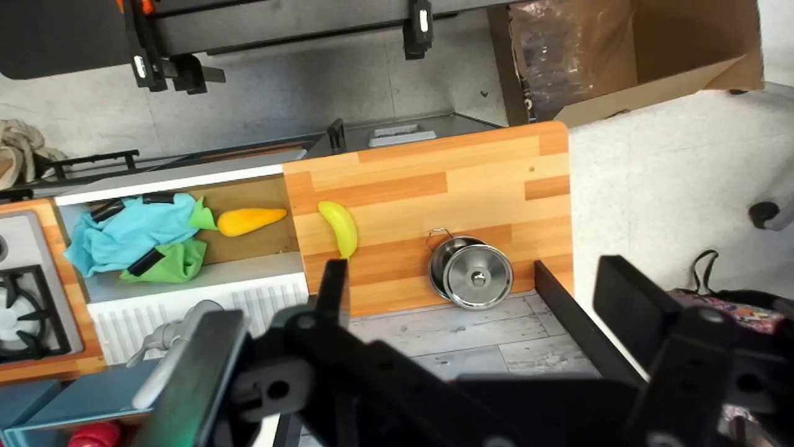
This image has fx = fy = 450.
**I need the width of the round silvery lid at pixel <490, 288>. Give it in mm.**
93

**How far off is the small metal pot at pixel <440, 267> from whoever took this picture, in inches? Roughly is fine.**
25

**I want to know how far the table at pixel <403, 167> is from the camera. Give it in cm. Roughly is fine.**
63

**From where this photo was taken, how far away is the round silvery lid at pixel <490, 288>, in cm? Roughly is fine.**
63

